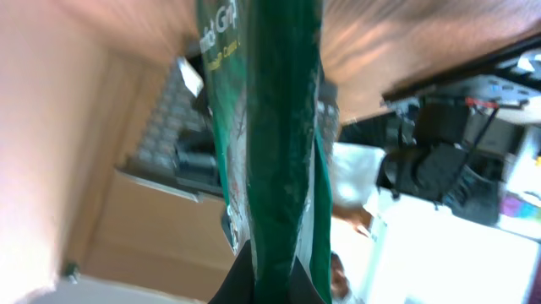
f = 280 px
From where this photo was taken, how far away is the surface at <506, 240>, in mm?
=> 2750 mm.
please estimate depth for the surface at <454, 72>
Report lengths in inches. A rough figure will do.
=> 13 in.
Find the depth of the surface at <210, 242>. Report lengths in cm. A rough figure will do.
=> 92 cm.
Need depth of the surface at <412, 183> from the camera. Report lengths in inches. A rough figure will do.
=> 13 in.
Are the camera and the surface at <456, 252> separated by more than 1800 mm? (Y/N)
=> Y.
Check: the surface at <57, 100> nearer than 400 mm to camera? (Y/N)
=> N.
